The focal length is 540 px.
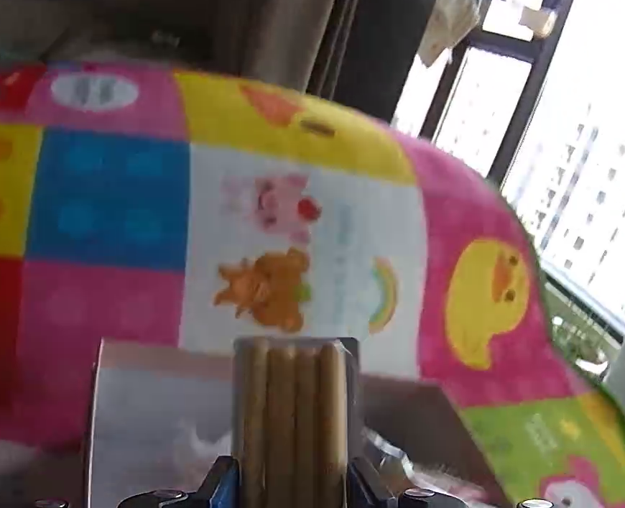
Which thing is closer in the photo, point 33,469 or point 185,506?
point 185,506

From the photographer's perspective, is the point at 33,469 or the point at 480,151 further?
the point at 480,151

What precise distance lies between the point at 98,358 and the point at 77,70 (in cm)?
28.8

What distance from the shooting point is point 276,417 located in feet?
0.428

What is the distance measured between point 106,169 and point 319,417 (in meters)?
0.245

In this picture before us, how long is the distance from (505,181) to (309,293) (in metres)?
2.388

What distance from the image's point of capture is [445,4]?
1.258m

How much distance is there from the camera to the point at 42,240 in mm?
282

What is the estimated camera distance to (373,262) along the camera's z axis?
0.400 meters

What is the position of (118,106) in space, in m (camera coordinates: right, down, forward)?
(-0.134, -0.108, 0.354)

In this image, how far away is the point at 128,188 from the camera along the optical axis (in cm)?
31.8

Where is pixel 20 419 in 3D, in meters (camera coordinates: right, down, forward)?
(-0.158, 0.085, 0.250)

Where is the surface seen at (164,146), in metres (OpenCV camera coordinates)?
(-0.096, -0.073, 0.344)

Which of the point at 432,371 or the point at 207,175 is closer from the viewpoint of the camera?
the point at 207,175

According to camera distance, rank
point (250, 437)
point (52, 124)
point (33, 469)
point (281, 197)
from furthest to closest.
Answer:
point (281, 197)
point (52, 124)
point (33, 469)
point (250, 437)

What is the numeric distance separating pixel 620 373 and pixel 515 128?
4.528 feet

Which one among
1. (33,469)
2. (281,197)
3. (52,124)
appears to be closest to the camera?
(33,469)

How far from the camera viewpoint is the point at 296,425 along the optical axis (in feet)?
0.425

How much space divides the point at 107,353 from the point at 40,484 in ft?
0.245

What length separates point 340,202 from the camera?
39.5cm

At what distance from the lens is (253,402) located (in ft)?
0.438

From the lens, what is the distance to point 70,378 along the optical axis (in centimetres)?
27.7

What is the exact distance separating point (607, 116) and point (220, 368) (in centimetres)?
239.1
